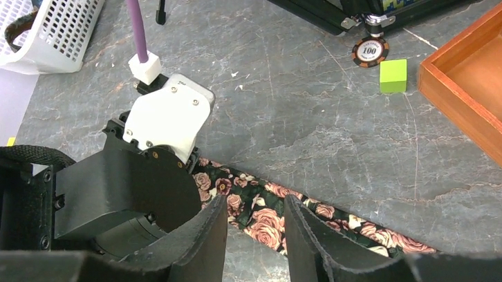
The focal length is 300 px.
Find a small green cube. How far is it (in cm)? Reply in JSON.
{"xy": [393, 67], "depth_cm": 30.1}
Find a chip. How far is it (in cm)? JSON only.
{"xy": [370, 50], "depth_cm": 33.9}
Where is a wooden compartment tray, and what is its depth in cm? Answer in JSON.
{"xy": [487, 75], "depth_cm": 28.4}
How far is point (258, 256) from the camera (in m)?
0.332
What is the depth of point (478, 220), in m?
0.259
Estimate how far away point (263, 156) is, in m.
0.363
